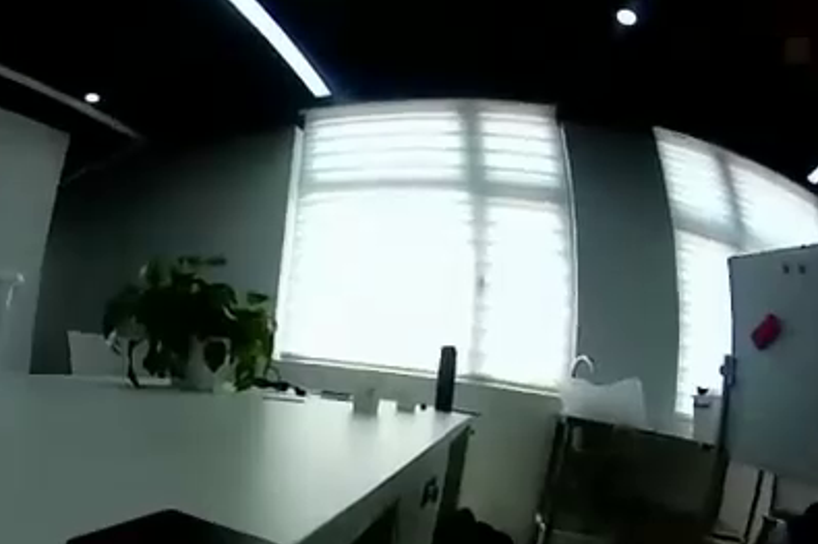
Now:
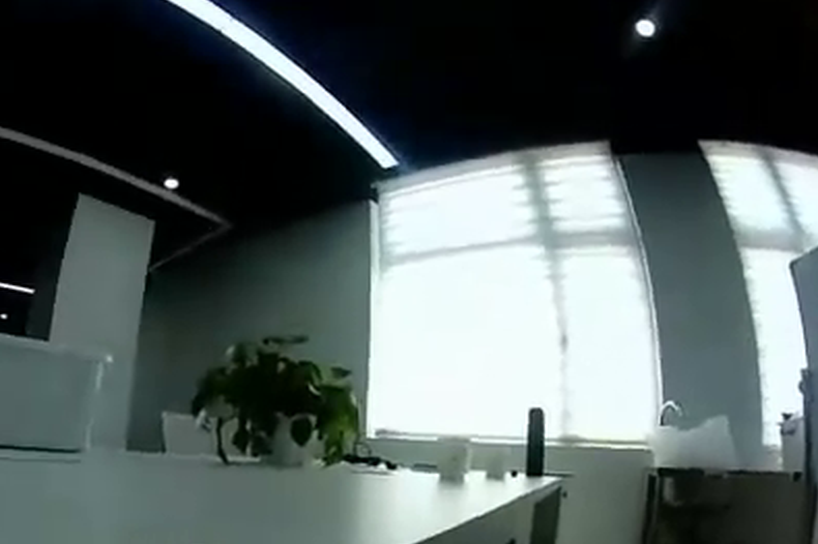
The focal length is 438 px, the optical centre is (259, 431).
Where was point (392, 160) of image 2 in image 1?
[325, 90]
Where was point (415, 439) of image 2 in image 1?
[321, 364]
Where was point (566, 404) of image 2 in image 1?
[477, 343]
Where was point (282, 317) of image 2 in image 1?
[195, 236]
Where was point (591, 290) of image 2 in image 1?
[515, 240]
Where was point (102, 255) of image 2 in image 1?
[14, 170]
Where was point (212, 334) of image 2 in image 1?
[121, 250]
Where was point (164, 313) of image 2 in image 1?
[72, 227]
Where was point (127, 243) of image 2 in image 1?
[40, 157]
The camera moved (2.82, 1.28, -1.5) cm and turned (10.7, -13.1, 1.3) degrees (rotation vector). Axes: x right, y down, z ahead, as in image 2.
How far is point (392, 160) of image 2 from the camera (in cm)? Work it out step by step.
Match in image 1: (325, 90)
Lens distortion: too large to triangulate
Depth by eye ≈ 222.7 cm
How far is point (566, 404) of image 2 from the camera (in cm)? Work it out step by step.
Match in image 1: (477, 343)
Lens distortion: too large to triangulate
Depth by eye ≈ 181.0 cm
